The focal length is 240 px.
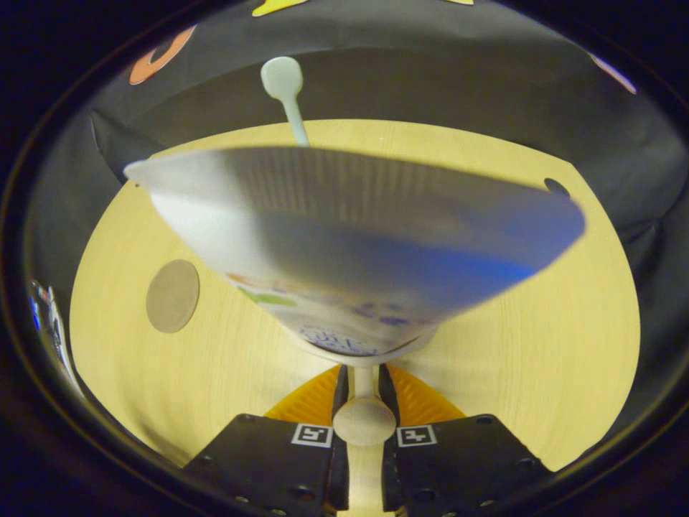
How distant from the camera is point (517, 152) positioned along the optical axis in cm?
27.0

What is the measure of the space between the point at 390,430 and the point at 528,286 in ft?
0.634

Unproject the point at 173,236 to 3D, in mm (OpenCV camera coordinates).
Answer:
(-221, -33, 233)

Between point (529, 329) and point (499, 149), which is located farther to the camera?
point (499, 149)

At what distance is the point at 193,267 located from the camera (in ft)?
0.676

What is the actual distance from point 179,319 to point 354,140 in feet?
1.135

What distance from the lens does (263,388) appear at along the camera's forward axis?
0.147 metres

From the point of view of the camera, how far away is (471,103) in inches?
10.07

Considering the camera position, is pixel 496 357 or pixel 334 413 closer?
pixel 334 413

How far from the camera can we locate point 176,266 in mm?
209

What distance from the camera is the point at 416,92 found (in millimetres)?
272

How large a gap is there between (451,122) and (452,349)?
0.409 meters

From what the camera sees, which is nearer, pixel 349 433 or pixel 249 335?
pixel 349 433

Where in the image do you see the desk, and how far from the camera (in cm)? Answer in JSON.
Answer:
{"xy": [517, 345], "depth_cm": 14.1}

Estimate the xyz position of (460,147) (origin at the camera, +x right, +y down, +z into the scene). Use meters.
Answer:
(0.168, -0.192, 0.276)

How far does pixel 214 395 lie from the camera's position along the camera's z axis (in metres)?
0.143

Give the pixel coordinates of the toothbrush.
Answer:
[283, 77]

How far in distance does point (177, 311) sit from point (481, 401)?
0.959 feet

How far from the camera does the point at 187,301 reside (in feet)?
0.615

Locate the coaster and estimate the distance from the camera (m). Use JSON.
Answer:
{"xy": [172, 296], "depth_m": 0.192}

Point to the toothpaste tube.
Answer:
(359, 237)
